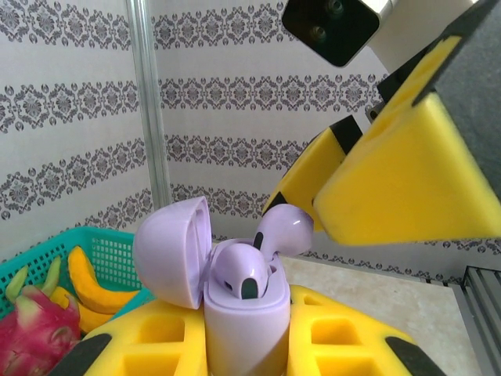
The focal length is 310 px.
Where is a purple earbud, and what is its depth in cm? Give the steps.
Location: (284, 233)
Edge pixels: (255, 237), (312, 224)
Size in pixels = sqrt((312 - 255)^2 + (237 - 224)^2) = 58 px
Physical size: about 1.7 cm
Distance = focal length * physical size / size in pixels = 310 * 1.7 / 58 = 9.1 cm
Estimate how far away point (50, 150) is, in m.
0.553
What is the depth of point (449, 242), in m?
0.617
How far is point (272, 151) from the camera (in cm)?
69.6
